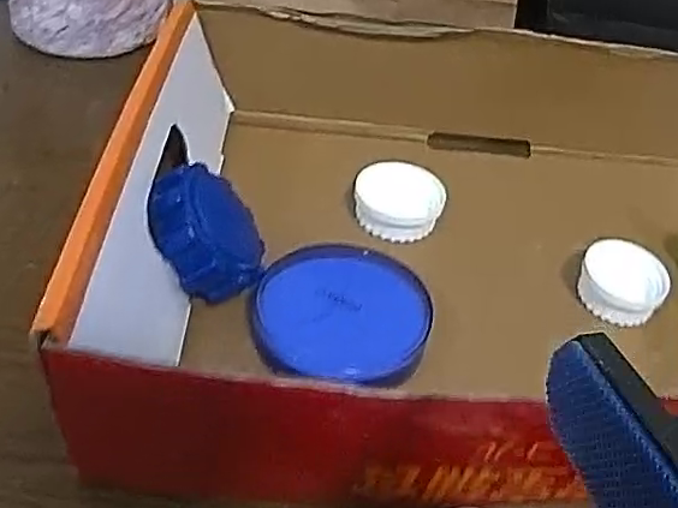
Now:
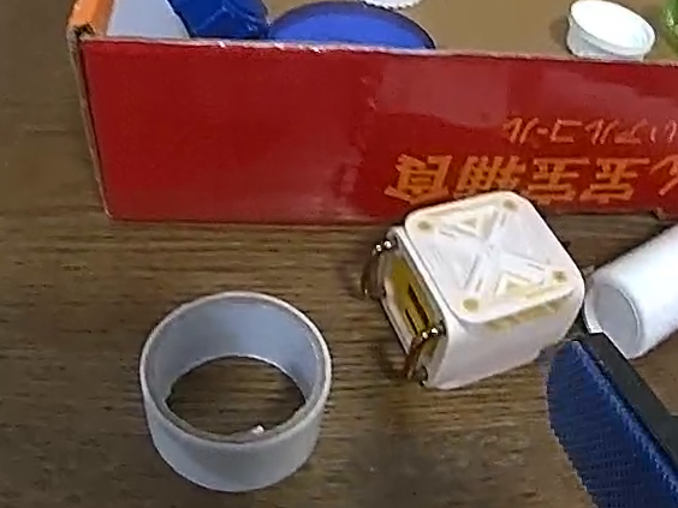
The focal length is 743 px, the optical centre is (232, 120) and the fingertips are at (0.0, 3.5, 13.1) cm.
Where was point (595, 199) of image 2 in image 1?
[572, 495]
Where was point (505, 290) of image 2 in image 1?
out of view
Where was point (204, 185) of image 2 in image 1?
[168, 470]
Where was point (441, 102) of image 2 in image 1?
[410, 431]
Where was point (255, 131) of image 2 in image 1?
[218, 442]
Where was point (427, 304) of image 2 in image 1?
out of view
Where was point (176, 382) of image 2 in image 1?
out of view
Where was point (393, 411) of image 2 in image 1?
out of view
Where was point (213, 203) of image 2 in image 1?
[177, 485]
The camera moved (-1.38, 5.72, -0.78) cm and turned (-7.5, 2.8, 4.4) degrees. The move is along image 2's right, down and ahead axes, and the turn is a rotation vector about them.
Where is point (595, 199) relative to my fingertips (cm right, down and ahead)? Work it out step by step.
Match in image 1: (572, 495)
Lens distortion: too large to triangulate
Depth by eye ≈ 21.8 cm
Right of the camera ≈ 11.7 cm
Down from the camera ≈ 2.6 cm
Offset = (right, down, depth) - fingertips = (11.7, 2.6, 21.8) - (0.0, 3.5, 13.1) = (11.7, -0.9, 8.7) cm
Would closing now pinch that exact spot? no
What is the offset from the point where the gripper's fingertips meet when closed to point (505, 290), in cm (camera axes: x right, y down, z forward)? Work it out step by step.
Match in image 1: out of view, so can't triangulate
Depth by eye ≈ 17.0 cm
Right of the camera ≈ 6.7 cm
Down from the camera ≈ 4.2 cm
Offset = (right, down, depth) - fingertips = (6.7, 4.2, 17.0) - (0.0, 3.5, 13.1) = (6.7, 0.7, 3.9) cm
Would closing now pinch that exact spot? no
